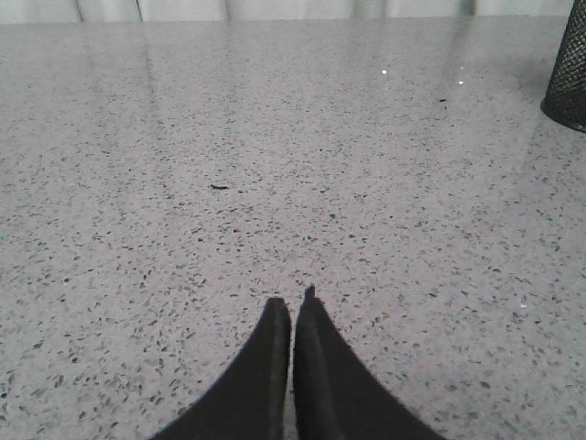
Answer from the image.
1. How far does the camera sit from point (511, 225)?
21.8 cm
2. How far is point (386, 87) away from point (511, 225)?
18.9 cm
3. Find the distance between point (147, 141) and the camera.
29.9 cm
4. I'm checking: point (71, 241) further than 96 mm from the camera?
Yep
